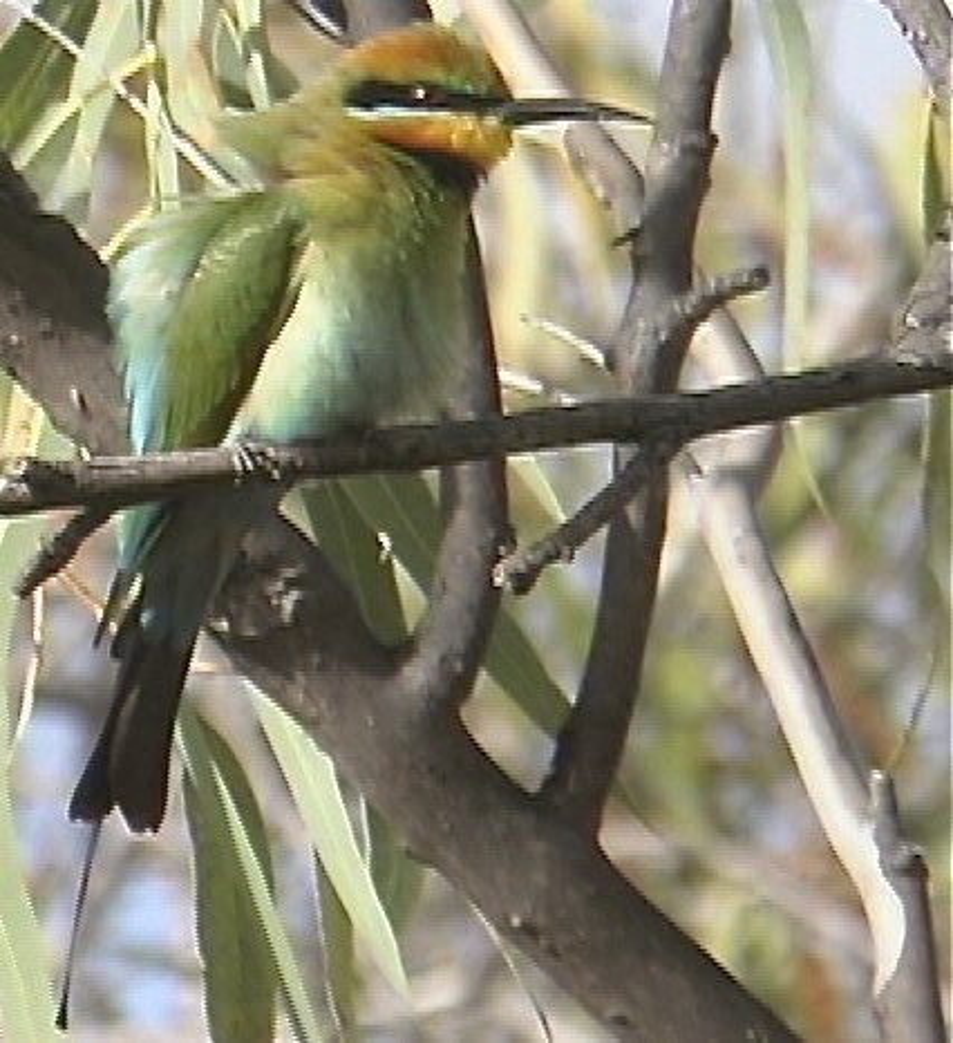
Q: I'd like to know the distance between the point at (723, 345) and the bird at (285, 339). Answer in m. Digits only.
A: 0.188
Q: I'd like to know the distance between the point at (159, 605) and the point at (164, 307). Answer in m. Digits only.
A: 0.065
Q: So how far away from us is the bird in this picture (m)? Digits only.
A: 0.848
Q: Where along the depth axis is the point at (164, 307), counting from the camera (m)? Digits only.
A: 0.859
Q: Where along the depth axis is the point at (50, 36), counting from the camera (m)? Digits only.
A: 0.985
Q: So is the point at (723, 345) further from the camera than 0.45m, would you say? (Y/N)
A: Y.
